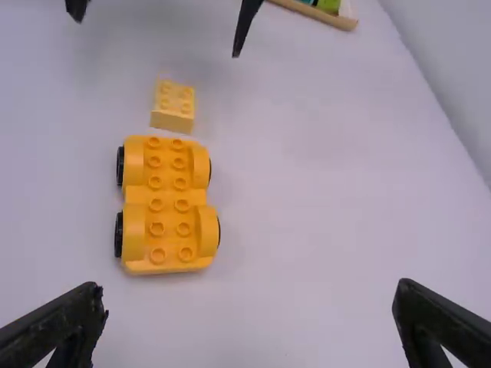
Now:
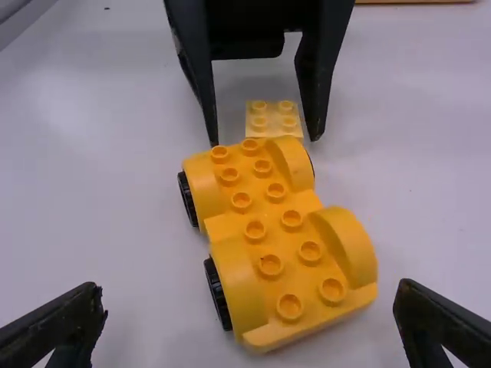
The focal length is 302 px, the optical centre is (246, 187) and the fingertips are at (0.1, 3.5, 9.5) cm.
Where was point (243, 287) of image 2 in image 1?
[135, 236]
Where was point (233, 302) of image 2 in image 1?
[126, 242]
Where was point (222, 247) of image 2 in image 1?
[132, 208]
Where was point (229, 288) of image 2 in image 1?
[127, 234]
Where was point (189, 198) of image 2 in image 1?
[121, 168]
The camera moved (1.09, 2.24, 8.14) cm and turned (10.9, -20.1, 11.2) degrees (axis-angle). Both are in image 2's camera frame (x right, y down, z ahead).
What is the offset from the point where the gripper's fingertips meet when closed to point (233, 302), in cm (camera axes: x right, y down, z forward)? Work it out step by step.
Same point in image 1: (126, 242)
Lens distortion: too large to triangulate
Depth by eye ≈ 9.5 cm
Right of the camera = (x - centre x) · depth / focal length = (233 - 246) · 9.5 / 302 = -0.4 cm
Down from the camera = (y - centre y) · depth / focal length = (302 - 187) · 9.5 / 302 = 3.6 cm
From the fingertips = (right, down, depth) - fingertips = (-0.4, 3.6, 9.5) - (0.1, 3.5, 9.5) = (-0.5, 0.1, 0.0) cm
Would the fingertips close on that exact spot? yes
